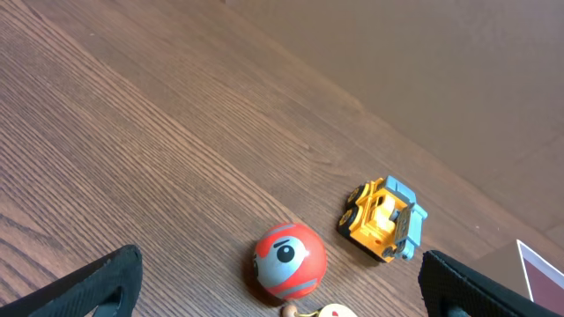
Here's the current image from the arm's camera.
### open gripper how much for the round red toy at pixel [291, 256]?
0.056m

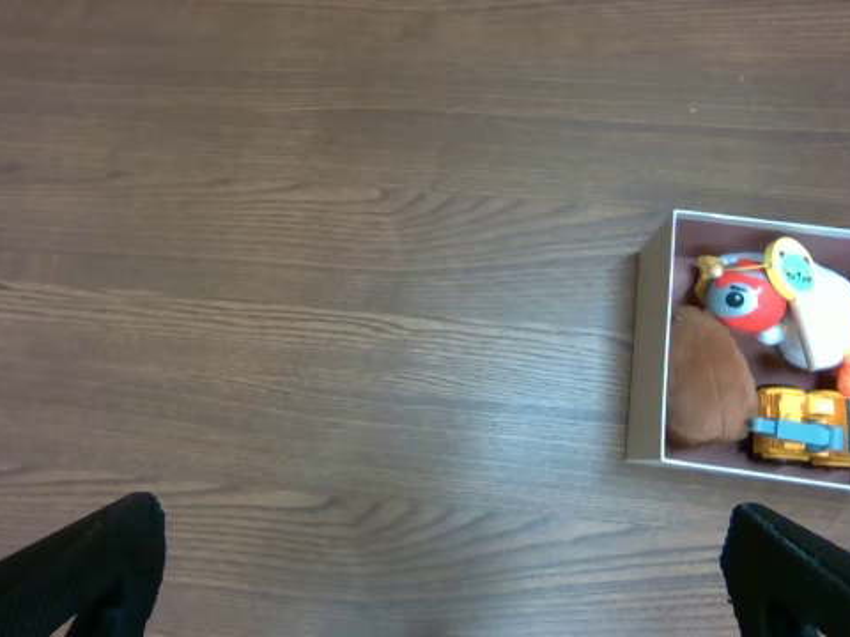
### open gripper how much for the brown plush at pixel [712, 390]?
0.059m

